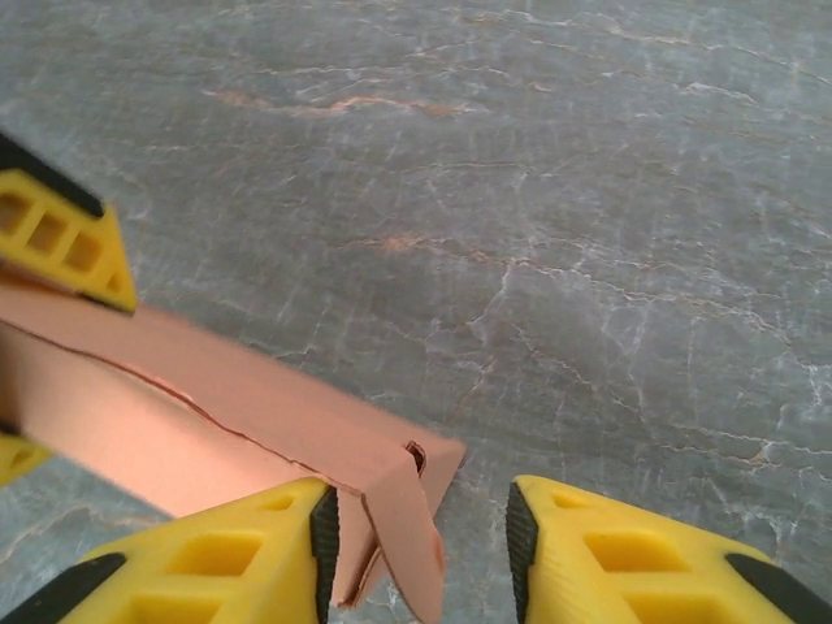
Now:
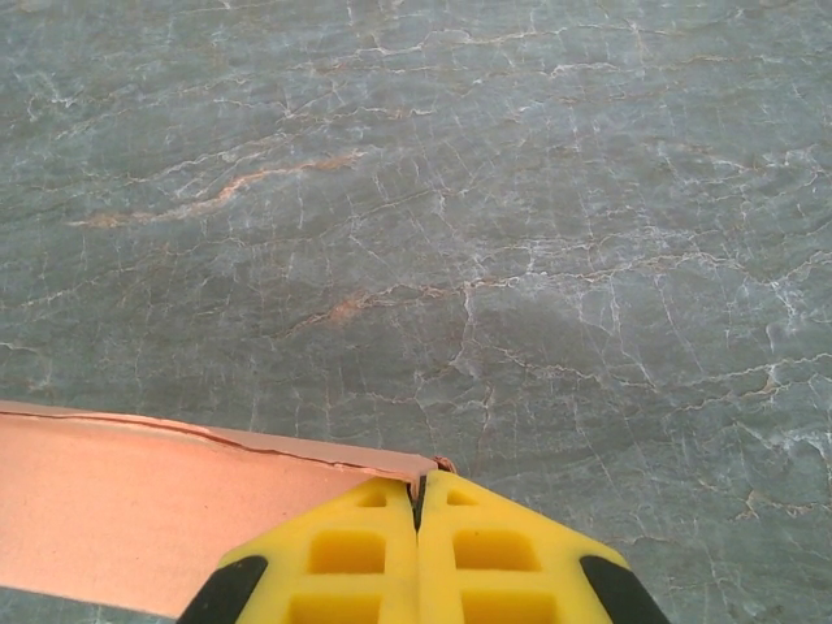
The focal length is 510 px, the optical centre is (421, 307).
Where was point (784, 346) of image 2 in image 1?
[792, 429]
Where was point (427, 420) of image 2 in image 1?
[426, 363]
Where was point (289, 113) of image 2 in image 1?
[420, 51]
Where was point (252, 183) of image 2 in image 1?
[363, 106]
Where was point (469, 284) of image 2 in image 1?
[515, 260]
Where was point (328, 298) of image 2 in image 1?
[387, 228]
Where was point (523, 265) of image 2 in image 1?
[571, 262]
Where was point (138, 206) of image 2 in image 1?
[262, 94]
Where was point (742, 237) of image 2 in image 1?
[803, 312]
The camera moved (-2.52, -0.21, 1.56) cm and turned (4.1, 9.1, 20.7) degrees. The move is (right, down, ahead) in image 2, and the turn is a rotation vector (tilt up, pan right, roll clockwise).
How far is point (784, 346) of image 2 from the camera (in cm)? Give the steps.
In image 1: (792, 429)
Lens distortion: small
Corrected for the turn = (792, 429) rotated by (-4.1, -9.1, -20.7) degrees = (707, 339)
Shift in x = 707 - 784 = -77 px
Pixels from centre = 707 - 421 = 286 px
Depth = (focal length * move right - pixels from centre * move ahead) / shift = (510 * (-2.52) - 286 * 1.56) / (-77) = (-1285.2 - 446.16) / (-77) = -1731.36 / (-77) = 22.5 cm
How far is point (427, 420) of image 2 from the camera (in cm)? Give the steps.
In image 1: (426, 363)
Lens distortion: small
Corrected for the turn = (426, 363) rotated by (-4.1, -9.1, -20.7) degrees = (372, 409)
Shift in x = 372 - 427 = -55 px
Pixels from centre = 372 - 421 = -49 px
Depth = (focal length * move right - pixels from centre * move ahead) / shift = (510 * (-2.52) - (-49) * 1.56) / (-55) = (-1285.2 - (-76.44)) / (-55) = -1208.76 / (-55) = 22.0 cm
